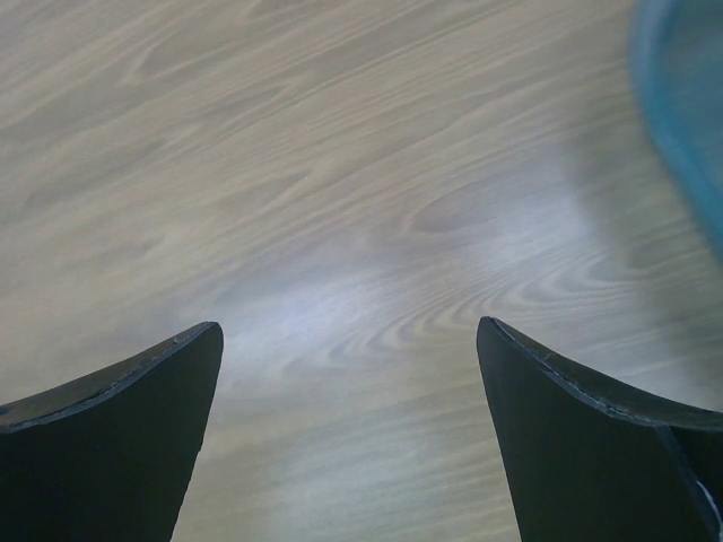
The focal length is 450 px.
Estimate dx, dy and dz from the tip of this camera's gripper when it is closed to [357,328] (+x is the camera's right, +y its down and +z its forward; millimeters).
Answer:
(1, 19, 165)

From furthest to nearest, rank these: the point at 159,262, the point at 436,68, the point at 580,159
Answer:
the point at 159,262 → the point at 436,68 → the point at 580,159

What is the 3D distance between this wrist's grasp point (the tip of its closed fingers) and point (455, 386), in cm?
16.9

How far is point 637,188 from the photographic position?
0.28 metres

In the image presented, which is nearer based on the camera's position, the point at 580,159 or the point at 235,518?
the point at 580,159

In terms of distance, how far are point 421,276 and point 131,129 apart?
27.6 cm

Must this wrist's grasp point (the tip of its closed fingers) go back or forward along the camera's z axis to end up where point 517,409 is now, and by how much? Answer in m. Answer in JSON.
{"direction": "back", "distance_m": 0.037}

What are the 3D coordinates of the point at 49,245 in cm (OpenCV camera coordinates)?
(-27.5, -2.5, 38.7)

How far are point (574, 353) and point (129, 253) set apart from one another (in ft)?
1.13

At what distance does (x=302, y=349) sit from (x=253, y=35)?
252 mm

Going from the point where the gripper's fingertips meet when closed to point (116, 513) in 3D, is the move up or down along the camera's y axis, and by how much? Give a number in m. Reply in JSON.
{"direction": "down", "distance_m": 0.028}

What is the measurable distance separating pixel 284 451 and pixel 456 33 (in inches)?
12.70

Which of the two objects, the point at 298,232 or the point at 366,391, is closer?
the point at 366,391

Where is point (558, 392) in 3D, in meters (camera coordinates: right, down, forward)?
(0.039, 0.024, 0.089)

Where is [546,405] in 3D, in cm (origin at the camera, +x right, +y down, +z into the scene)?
(3.9, 2.8, 9.5)

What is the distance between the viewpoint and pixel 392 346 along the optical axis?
0.31m

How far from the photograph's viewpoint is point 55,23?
407 mm

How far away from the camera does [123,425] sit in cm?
9.0

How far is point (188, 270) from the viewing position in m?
0.35

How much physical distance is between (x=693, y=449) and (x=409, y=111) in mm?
299

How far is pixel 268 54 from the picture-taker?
35.0 centimetres

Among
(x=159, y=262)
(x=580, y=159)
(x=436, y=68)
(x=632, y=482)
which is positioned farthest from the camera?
(x=159, y=262)

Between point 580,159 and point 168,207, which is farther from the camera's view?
point 168,207

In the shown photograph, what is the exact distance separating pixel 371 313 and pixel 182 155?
0.664 ft

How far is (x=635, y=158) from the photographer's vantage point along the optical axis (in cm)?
27.9

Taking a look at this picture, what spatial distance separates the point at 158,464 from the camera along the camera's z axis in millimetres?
105

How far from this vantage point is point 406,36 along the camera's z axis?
12.75 inches
